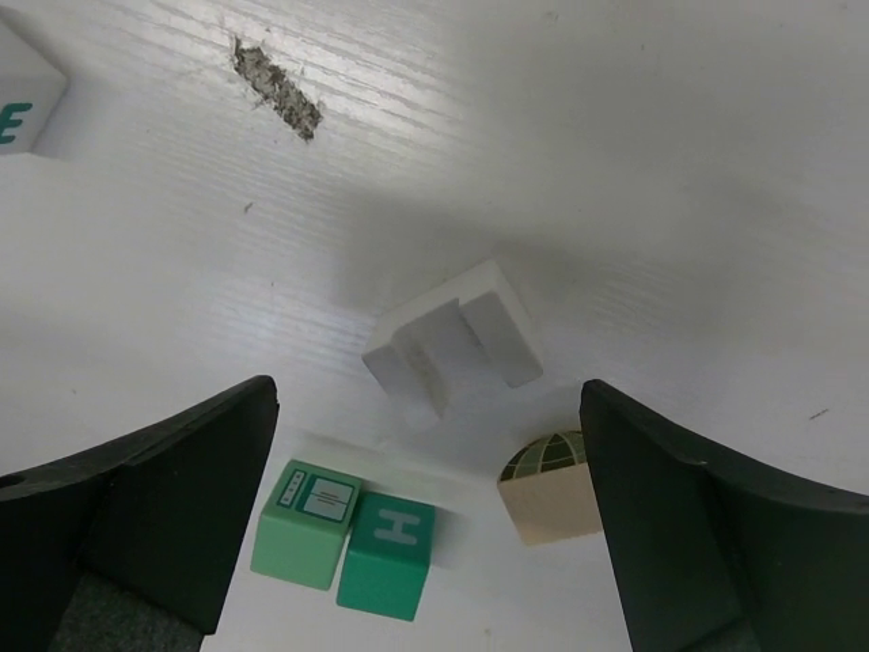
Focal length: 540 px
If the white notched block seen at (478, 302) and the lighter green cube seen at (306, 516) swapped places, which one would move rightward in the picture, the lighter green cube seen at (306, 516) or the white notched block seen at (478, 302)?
The lighter green cube.
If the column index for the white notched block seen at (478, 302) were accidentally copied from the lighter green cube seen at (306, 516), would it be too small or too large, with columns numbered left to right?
Too small.
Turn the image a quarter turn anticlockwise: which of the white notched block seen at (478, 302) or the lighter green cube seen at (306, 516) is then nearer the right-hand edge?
The lighter green cube.
